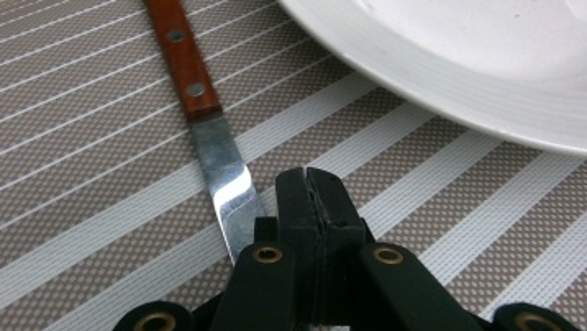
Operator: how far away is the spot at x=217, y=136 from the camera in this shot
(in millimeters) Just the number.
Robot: 122
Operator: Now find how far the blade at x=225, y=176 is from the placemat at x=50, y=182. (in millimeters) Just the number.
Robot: 57
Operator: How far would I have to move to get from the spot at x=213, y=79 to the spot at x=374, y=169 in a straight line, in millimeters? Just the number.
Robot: 69
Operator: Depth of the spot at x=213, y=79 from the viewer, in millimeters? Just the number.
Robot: 136
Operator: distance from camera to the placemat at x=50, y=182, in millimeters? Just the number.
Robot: 110
